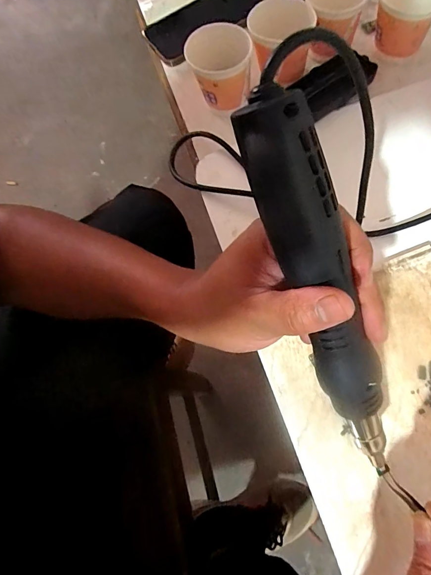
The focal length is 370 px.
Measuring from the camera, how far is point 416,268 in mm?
313

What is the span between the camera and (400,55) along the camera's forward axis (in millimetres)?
381

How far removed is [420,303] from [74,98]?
136.8cm

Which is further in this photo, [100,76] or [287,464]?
[100,76]

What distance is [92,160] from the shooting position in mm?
1279

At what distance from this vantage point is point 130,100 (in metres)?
1.262

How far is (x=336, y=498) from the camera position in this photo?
281 mm

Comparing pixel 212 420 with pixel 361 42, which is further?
pixel 212 420

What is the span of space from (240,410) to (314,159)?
919mm

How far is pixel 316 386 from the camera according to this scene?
30.2cm

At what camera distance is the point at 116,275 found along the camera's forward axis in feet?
0.981

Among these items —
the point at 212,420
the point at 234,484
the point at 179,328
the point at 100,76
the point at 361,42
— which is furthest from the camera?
the point at 100,76

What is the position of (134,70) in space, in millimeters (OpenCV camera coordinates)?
(-299, -841, 1405)

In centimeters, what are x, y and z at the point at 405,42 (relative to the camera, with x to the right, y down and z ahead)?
(21.4, -27.5, 36.4)

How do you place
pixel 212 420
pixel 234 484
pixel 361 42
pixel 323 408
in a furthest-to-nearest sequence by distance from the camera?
pixel 212 420 > pixel 234 484 > pixel 361 42 > pixel 323 408

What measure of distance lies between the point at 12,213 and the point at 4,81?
1352 mm

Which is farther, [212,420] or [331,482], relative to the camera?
[212,420]

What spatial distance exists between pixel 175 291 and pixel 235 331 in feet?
0.203

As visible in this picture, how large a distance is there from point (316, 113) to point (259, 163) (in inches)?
10.93

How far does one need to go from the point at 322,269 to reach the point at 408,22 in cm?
35.4

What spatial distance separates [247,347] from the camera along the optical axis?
228 millimetres

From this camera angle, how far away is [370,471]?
28.1 cm

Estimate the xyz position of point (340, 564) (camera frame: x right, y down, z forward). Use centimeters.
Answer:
(9.4, 19.8, 27.2)
